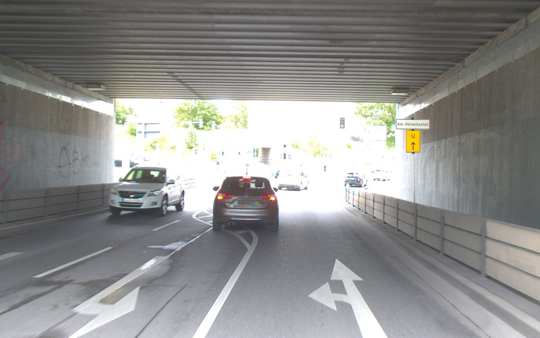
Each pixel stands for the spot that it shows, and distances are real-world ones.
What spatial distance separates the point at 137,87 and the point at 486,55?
47.8 feet

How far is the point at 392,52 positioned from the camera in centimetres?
1532

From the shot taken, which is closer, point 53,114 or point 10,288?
point 10,288

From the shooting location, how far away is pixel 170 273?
8070mm

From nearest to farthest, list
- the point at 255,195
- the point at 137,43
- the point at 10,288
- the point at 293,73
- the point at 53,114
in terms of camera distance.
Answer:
the point at 10,288
the point at 255,195
the point at 137,43
the point at 293,73
the point at 53,114

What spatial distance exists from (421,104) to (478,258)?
47.2ft

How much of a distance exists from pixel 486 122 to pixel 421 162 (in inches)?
292

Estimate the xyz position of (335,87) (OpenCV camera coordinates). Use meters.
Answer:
(2.75, -3.26, 21.73)

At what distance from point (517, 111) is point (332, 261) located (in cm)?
600

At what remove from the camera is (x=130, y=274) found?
7.89 metres

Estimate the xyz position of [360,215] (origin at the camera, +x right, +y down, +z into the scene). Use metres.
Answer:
(3.34, 1.62, 18.94)

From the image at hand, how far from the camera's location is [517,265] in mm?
6322

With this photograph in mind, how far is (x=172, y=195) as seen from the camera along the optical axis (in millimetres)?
18497

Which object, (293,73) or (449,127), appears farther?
(293,73)

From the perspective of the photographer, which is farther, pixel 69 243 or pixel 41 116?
pixel 41 116

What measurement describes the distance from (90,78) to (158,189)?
19.3ft

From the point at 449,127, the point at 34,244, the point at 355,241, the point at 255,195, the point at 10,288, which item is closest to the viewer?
the point at 10,288

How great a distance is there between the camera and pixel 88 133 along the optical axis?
2358 cm

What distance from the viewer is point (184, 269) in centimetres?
847

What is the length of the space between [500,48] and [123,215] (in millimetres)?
12505

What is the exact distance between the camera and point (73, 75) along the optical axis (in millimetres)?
20093

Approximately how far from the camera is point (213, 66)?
17.8 metres

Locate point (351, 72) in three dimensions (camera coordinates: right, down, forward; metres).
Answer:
(2.90, -3.26, 18.32)
